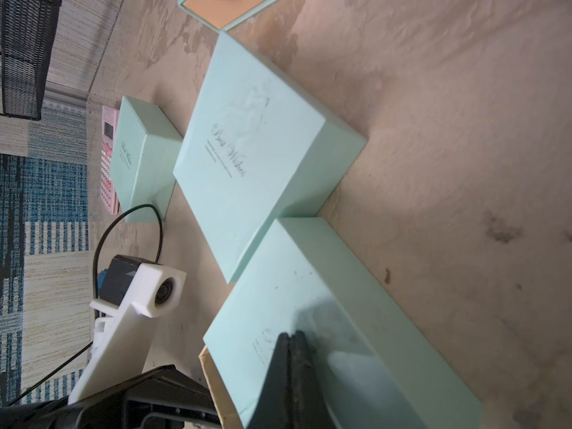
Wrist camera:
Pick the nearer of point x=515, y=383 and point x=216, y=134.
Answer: point x=515, y=383
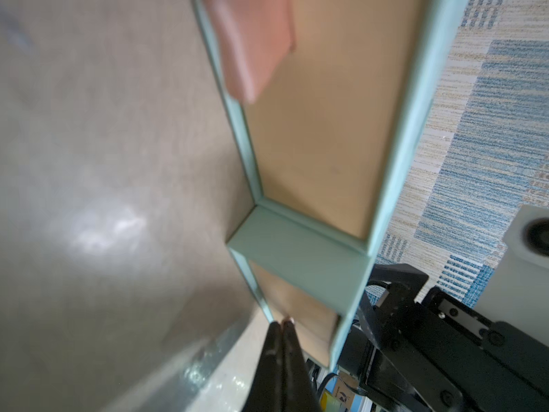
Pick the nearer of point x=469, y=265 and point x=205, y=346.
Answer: point x=205, y=346
